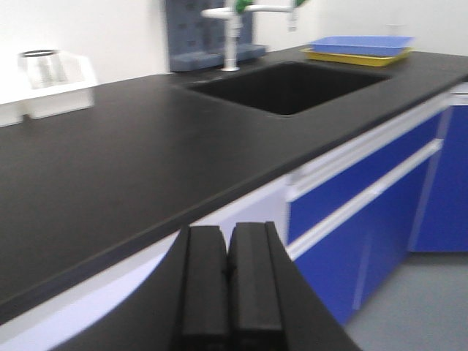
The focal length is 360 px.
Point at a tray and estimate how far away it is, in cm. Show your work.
Location: (374, 61)
Edge pixels: (307, 57), (406, 56)
Apparent size = √((406 − 307)² + (57 − 56)²) = 99 px
Real size ≈ 35.0 cm
Distance from the camera = focal length × real size / apparent size = 360 × 35.0 / 99 = 127.3 cm
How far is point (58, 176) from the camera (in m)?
0.550
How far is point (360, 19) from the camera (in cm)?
153.0
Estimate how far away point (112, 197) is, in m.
0.488
